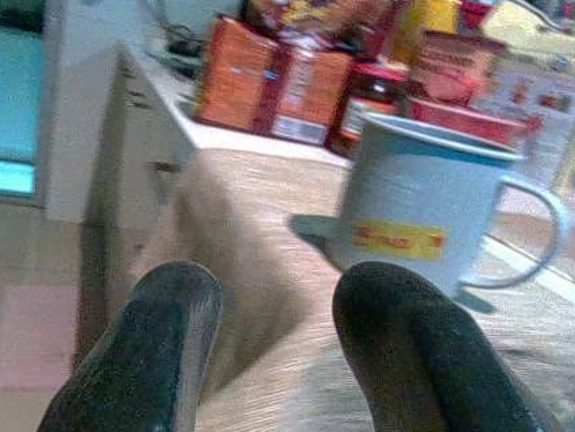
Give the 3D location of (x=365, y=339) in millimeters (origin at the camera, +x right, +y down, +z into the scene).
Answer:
(13, 21, 93)

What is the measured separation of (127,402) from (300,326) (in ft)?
0.665

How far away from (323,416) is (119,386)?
0.227 m

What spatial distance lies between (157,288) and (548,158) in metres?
0.721

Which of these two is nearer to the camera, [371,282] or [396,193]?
[371,282]

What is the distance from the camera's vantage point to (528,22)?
2.412ft

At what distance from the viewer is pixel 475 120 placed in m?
0.623

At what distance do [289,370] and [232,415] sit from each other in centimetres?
3.2

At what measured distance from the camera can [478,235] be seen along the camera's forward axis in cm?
28.9

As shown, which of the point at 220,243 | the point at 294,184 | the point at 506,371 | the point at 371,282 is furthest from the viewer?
the point at 294,184

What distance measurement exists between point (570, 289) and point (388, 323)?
34.1 cm

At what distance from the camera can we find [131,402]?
59 mm

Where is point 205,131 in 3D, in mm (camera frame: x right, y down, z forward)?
(-95, -97, 636)

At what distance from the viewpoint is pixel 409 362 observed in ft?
0.245

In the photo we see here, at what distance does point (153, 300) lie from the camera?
82 mm

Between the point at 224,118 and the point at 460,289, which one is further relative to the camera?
the point at 224,118

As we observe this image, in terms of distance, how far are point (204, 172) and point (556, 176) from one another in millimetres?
475

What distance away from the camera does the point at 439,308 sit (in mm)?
82

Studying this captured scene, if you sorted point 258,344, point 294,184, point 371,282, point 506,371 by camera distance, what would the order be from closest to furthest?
point 506,371 < point 371,282 < point 258,344 < point 294,184

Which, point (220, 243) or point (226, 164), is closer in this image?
point (220, 243)

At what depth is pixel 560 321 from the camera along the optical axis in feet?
1.039

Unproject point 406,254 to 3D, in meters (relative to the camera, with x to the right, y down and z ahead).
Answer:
(0.060, 0.020, 0.285)

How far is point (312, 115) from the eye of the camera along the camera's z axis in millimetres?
691
